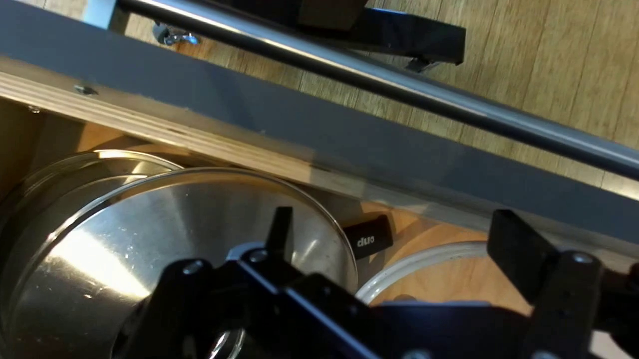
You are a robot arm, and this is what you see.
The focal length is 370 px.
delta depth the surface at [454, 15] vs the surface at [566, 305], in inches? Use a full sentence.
The range offset of the surface at [454, 15] beyond the surface at [566, 305] is 31.8 inches.
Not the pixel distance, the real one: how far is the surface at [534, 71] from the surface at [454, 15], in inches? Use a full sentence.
Going straight from the surface at [534, 71] to the surface at [454, 15] covers 10.0 inches.
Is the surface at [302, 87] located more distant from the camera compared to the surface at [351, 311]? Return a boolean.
true
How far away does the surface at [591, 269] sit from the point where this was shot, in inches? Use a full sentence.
From the viewpoint of this photo, the surface at [591, 269] is 4.3 inches away.
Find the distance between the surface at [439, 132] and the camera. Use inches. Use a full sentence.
The surface at [439, 132] appears at a camera distance of 35.1 inches.
